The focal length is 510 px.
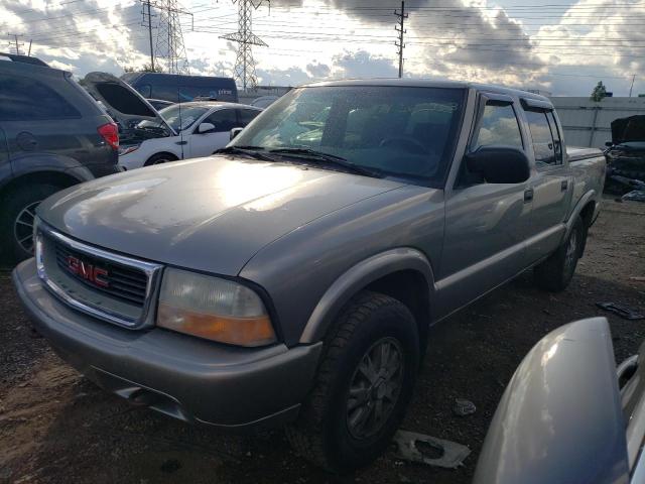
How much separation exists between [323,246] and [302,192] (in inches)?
19.5

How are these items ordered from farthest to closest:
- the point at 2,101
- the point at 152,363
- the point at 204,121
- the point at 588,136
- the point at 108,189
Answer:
the point at 588,136 > the point at 204,121 > the point at 2,101 > the point at 108,189 > the point at 152,363

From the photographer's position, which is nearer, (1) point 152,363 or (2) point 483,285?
(1) point 152,363

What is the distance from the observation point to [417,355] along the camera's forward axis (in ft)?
8.33

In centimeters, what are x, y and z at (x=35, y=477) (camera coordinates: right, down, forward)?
(-127, 104, 225)

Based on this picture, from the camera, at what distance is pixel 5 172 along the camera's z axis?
4.41 meters

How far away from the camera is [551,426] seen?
4.20 feet

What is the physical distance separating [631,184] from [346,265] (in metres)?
13.6

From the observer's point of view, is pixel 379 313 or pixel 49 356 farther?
pixel 49 356

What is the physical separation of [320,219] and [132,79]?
17.8m

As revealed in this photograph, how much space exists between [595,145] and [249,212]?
87.3 feet

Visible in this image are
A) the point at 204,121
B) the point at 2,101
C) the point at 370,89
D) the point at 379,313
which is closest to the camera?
the point at 379,313

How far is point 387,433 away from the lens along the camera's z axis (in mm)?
2461

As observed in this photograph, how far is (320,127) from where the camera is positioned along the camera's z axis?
3193mm

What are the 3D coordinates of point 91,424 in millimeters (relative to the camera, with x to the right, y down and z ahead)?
(-1197, 941, 2627)

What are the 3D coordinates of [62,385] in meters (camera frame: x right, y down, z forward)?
(-1.51, 0.84, 2.96)

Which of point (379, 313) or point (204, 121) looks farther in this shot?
point (204, 121)

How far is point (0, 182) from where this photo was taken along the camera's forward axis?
439 cm

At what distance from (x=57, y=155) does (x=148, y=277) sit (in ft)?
11.2

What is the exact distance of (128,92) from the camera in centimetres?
741

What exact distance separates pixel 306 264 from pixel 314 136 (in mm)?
1434

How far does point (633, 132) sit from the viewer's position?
15.9m

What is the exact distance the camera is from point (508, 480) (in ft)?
3.88
